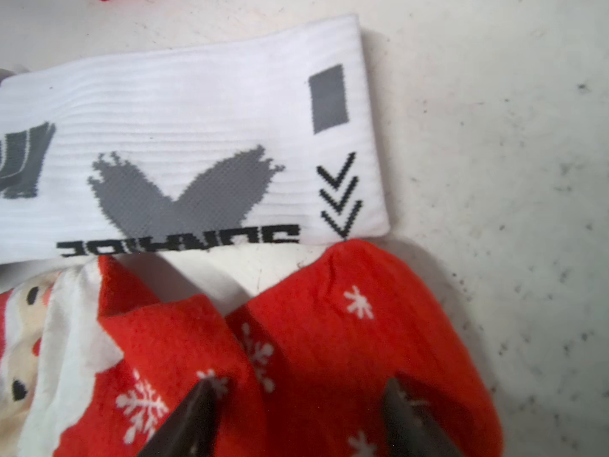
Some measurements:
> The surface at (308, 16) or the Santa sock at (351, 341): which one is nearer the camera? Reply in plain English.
The nearer to the camera, of the surface at (308, 16) and the Santa sock at (351, 341), is the Santa sock at (351, 341).
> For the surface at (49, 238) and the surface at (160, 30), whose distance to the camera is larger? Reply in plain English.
Between the surface at (160, 30) and the surface at (49, 238), the one that lies farther from the camera is the surface at (160, 30).
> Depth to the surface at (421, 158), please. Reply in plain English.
From where the picture was taken, the surface at (421, 158) is about 11.1 centimetres away.
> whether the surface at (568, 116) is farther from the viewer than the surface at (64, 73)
nope
